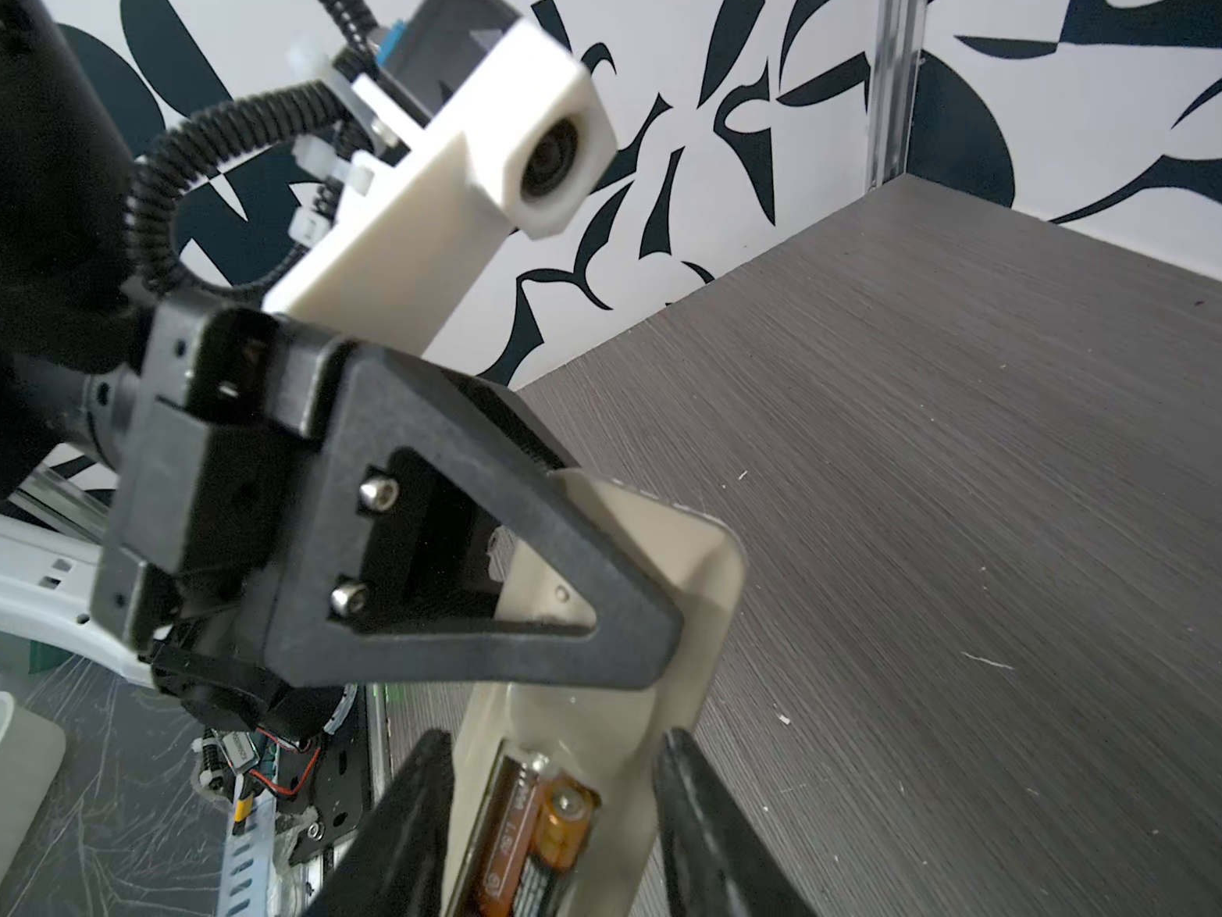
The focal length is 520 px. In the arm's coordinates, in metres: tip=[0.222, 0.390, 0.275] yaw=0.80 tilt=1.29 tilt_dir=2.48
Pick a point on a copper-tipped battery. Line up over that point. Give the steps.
Copper-tipped battery: pixel (568, 816)
Spot straight below the gripper: (579, 784)
Offset right in the image ≈ -0.003 m
Offset up in the image ≈ -0.006 m
Image right, in the arm's axes = (cos(yaw), sin(yaw)) = (cos(0.80), sin(0.80)) = (0.697, 0.717)
Image up, in the arm's axes = (-sin(yaw), cos(yaw)) = (-0.717, 0.697)
Move = offset right × image right + offset up × image up = -0.003 × (0.697, 0.717) + (-0.006) × (-0.717, 0.697) = (0.002, -0.006) m
Goal = tip + move = (0.222, 0.390) + (0.002, -0.006) = (0.224, 0.384) m
Distance to move = √(0.002² + (-0.006)²) = 0.006 m
Lined up to begin with (within 0.02 m)? 0.006 < 0.02, so yes
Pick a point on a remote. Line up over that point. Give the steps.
Remote: pixel (685, 579)
Spot straight below the gripper: (579, 784)
Offset right in the image ≈ 0.029 m
Offset up in the image ≈ 0.024 m
Image right, in the arm's axes = (cos(yaw), sin(yaw)) = (cos(0.80), sin(0.80)) = (0.697, 0.717)
Image up, in the arm's axes = (-sin(yaw), cos(yaw)) = (-0.717, 0.697)
Move = offset right × image right + offset up × image up = 0.029 × (0.697, 0.717) + 0.024 × (-0.717, 0.697) = (0.003, 0.038) m
Goal = tip + move = (0.222, 0.390) + (0.003, 0.038) = (0.225, 0.428) m
Distance to move = √(0.003² + 0.038²) = 0.038 m
Lined up to begin with (within 0.02 m)? 0.038 ≥ 0.02, so no
